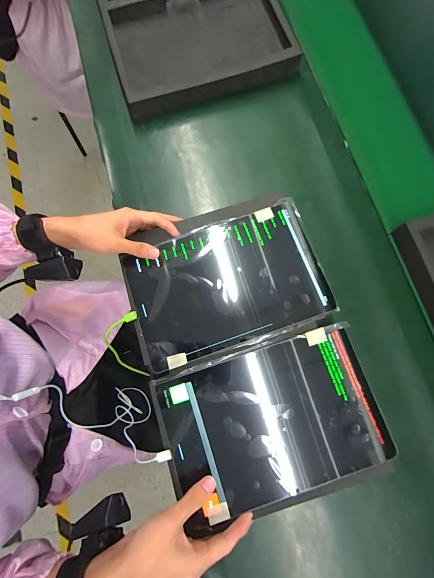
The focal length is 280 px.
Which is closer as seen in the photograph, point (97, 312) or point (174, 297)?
point (174, 297)

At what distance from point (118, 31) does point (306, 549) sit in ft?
2.785

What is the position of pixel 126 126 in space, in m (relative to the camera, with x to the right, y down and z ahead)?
(-0.158, -0.284, 0.486)

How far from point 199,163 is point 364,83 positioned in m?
0.373

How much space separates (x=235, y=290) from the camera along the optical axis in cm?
37.7

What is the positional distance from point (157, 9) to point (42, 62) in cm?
45.9

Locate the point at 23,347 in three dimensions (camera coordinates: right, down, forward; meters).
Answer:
(-0.239, 0.073, 0.344)

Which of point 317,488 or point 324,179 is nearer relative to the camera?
point 317,488

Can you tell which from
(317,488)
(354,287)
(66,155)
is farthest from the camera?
(66,155)

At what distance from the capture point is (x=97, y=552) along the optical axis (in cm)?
29.1

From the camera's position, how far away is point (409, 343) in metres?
0.383

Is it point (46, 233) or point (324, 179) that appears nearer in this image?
point (46, 233)

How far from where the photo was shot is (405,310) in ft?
1.277

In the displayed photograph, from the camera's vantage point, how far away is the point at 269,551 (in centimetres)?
34.2

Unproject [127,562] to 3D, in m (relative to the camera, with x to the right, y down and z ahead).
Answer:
(-0.084, 0.258, 0.262)

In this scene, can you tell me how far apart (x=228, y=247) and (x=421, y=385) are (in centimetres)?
32.0

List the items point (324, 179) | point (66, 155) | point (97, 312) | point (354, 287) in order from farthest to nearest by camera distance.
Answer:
point (66, 155) > point (97, 312) > point (324, 179) > point (354, 287)

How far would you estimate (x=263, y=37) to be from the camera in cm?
49.0

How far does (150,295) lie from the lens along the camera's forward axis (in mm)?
379

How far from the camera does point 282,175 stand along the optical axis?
1.485 ft

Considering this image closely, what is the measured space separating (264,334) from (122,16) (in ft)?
2.013

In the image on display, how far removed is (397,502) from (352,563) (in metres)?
0.089

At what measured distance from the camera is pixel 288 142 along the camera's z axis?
1.515 feet
